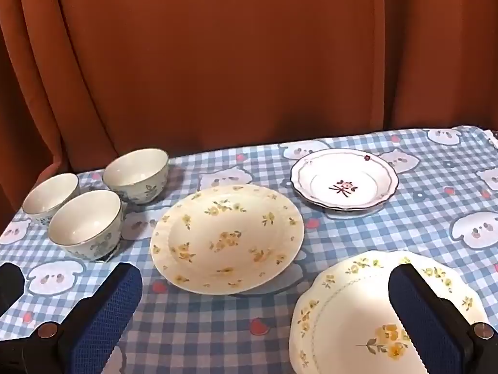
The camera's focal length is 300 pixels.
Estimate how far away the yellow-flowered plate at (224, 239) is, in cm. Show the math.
Actual size ≈ 20.1 cm
Opposite edges: (150, 246), (303, 234)
Apparent size = √((303 - 150)² + (246 - 234)²) = 153 px
Depth = focal length · actual size / apparent size = 300 · 20.1 / 153 = 39.4 cm
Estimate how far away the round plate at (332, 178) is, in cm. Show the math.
Actual size ≈ 17.5 cm
Opposite edges: (290, 176), (397, 182)
Apparent size = √((397 - 290)² + (182 - 176)²) = 107 px
Depth = focal length · actual size / apparent size = 300 · 17.5 / 107 = 49.1 cm
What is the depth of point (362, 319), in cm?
28.6
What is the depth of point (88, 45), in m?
0.459
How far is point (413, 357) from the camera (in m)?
0.238
